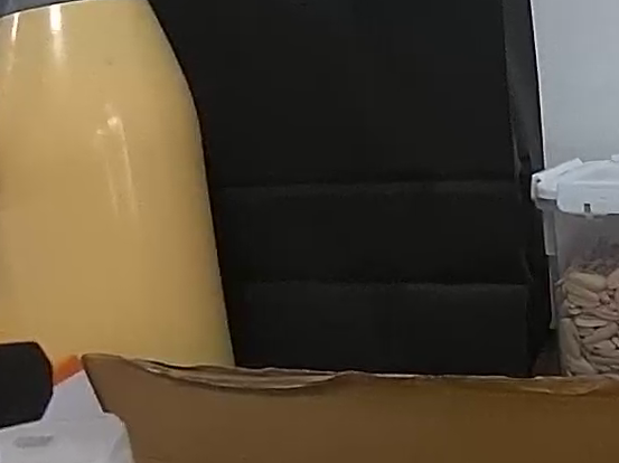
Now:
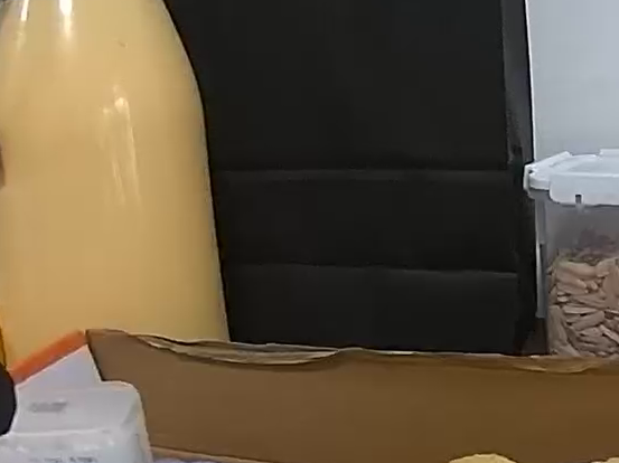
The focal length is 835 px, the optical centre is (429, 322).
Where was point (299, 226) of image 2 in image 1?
[303, 242]
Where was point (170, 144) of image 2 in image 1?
[165, 163]
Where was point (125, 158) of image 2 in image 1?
[119, 178]
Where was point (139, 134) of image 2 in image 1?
[132, 154]
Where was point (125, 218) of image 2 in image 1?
[121, 240]
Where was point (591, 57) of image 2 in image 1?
[600, 60]
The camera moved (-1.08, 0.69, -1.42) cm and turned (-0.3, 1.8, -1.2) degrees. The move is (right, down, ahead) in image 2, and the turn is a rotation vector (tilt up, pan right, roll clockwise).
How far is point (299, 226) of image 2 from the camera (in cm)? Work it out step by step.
In image 1: (303, 242)
Lens distortion: small
With the camera's turn undone = (303, 242) rotated by (0.3, -1.8, 1.2) degrees = (278, 234)
Parallax in x = 278 - 299 = -21 px
Pixels from centre = 278 - 429 = -151 px
Depth = (focal length · move right - pixels from centre · move ahead) / parallax = (835 · (-1.08) - (-151) · (-1.42)) / (-21) = (-901.8 - 214.42) / (-21) = -1116.22 / (-21) = 53.2 cm
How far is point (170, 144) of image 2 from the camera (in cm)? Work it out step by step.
In image 1: (165, 163)
Lens distortion: too large to triangulate
Estimated depth ≈ 43.1 cm
